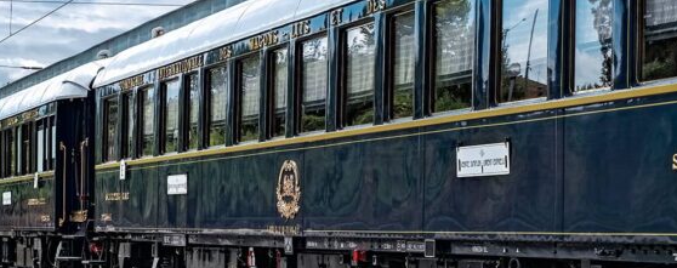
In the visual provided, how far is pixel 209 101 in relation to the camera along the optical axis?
1528cm

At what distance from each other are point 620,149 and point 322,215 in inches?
180

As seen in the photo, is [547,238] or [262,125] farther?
[262,125]

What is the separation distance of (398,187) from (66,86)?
36.4 feet

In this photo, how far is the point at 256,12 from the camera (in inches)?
570

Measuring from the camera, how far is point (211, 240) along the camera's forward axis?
1510 centimetres

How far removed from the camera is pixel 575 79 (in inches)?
349

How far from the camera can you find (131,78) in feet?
59.6

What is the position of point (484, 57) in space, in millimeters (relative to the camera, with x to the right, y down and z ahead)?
(1012, -531, 9861)

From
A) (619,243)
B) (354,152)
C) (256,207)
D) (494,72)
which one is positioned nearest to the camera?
(619,243)

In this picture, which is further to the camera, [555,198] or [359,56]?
[359,56]

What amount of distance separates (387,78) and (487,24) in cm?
156

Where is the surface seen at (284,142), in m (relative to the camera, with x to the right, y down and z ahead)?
(-0.50, 0.08, 13.17)

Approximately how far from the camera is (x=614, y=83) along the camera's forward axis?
840 centimetres

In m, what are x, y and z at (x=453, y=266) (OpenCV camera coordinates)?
(0.85, 0.98, 10.60)

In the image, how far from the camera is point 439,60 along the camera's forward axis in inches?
415

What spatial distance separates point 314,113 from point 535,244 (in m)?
3.82

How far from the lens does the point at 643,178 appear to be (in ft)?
26.5

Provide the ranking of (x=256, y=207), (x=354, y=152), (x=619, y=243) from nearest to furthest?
1. (x=619, y=243)
2. (x=354, y=152)
3. (x=256, y=207)

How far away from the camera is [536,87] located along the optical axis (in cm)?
927

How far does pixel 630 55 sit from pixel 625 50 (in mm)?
52

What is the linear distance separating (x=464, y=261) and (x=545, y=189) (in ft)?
5.05

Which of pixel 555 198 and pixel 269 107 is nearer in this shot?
pixel 555 198
